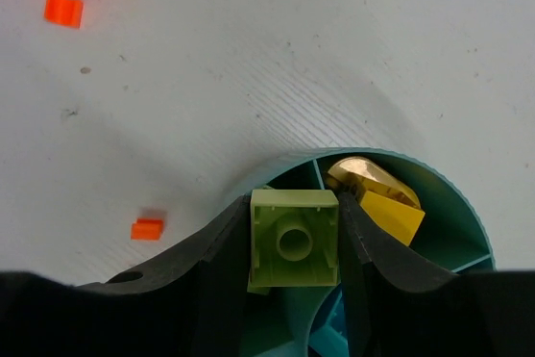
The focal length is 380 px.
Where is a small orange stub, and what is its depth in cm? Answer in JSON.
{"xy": [148, 228], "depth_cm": 22.4}
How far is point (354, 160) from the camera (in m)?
0.185
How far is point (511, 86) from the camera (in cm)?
29.8
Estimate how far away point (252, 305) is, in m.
0.200
